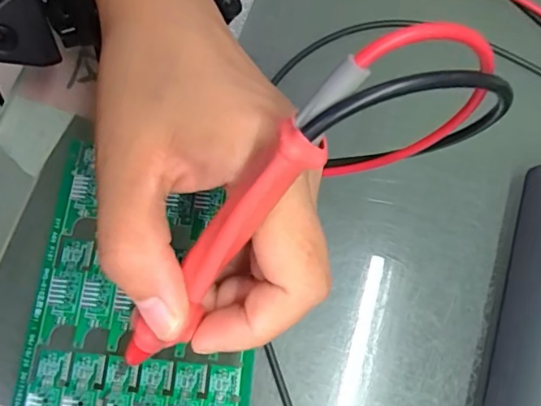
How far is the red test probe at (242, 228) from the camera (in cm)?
14.0
